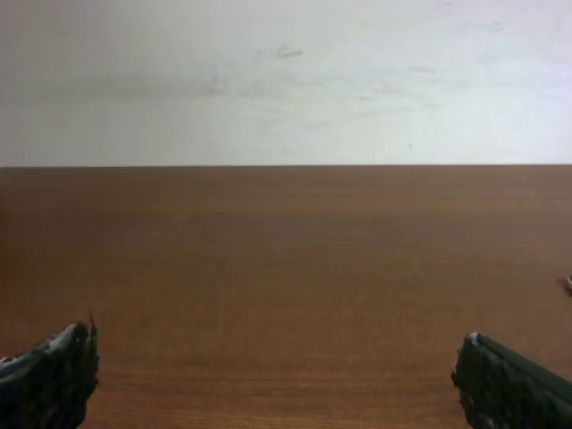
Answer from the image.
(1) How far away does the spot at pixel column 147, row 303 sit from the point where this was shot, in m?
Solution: 0.361
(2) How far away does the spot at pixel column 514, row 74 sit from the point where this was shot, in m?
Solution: 0.532
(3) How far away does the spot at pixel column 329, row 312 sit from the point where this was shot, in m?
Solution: 0.343
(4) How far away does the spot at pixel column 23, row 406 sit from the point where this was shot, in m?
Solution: 0.069
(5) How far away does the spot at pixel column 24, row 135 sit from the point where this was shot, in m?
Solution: 0.623
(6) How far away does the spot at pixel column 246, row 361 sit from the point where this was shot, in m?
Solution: 0.301
